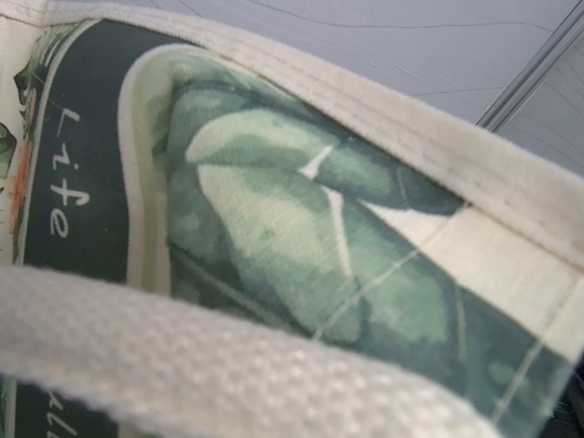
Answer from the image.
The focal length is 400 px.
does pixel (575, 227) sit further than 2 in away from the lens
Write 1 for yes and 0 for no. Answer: 1
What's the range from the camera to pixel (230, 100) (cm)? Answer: 8.4
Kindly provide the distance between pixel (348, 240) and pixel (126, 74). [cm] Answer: 7.1
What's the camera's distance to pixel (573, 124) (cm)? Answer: 83.4
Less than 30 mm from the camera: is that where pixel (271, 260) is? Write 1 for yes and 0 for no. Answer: 0
